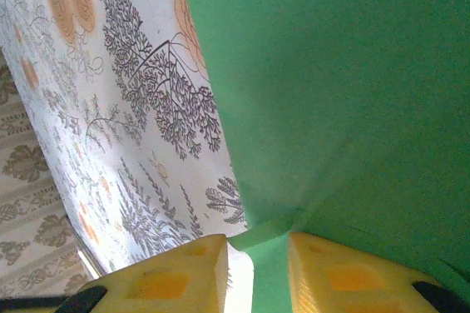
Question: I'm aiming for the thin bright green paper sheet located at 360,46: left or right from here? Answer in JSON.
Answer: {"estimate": "right"}

